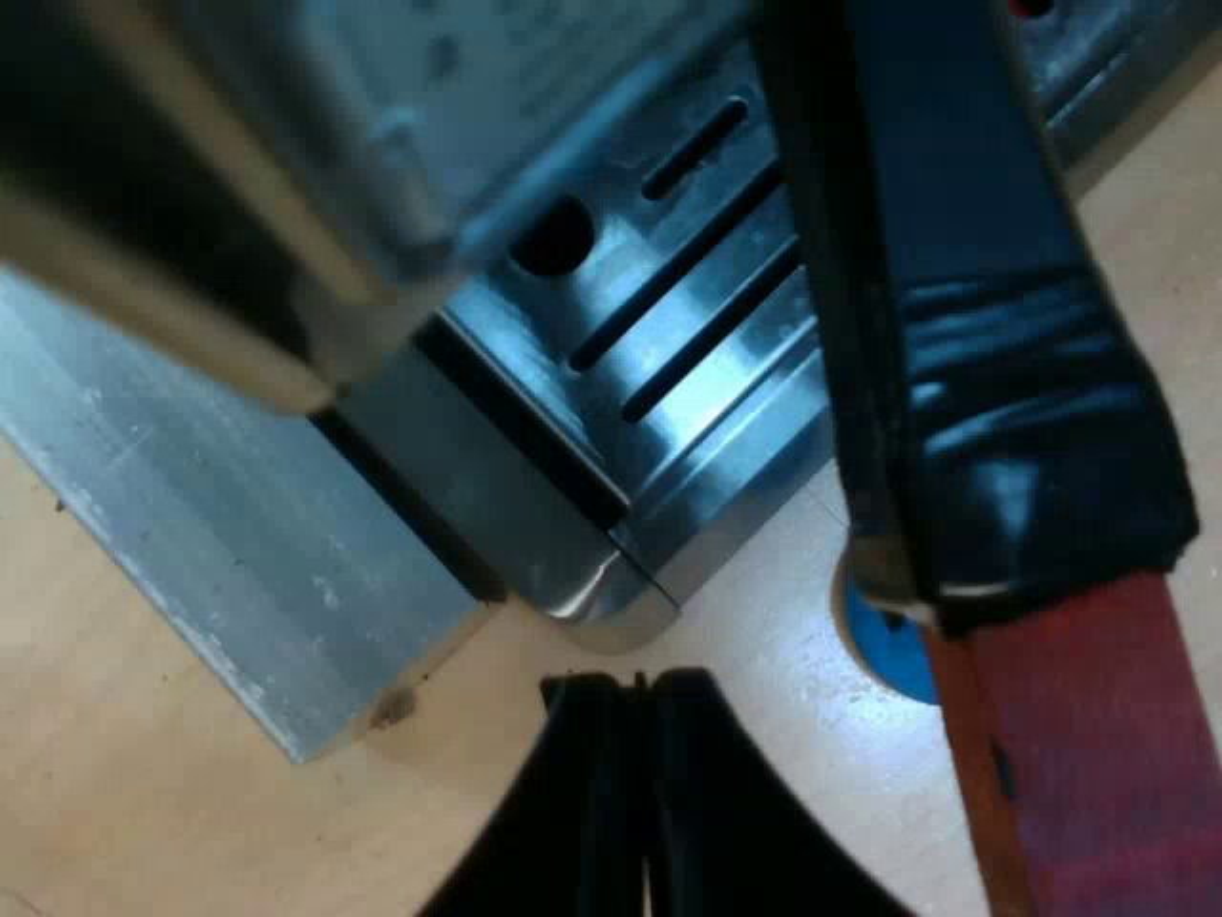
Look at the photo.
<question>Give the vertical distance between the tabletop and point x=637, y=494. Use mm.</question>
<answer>Roughly 57 mm.</answer>
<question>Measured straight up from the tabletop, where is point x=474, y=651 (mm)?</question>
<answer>Roughly 0 mm.</answer>
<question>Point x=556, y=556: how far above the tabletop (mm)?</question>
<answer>Roughly 54 mm.</answer>
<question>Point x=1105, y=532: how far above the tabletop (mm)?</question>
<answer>Roughly 196 mm.</answer>
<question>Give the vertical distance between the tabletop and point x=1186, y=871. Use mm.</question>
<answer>Roughly 194 mm.</answer>
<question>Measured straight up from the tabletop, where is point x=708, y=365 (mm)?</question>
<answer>Roughly 57 mm.</answer>
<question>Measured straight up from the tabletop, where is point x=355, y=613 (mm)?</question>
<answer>Roughly 52 mm.</answer>
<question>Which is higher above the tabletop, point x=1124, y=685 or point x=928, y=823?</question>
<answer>Point x=1124, y=685.</answer>
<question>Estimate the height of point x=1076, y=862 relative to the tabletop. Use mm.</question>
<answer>Roughly 192 mm.</answer>
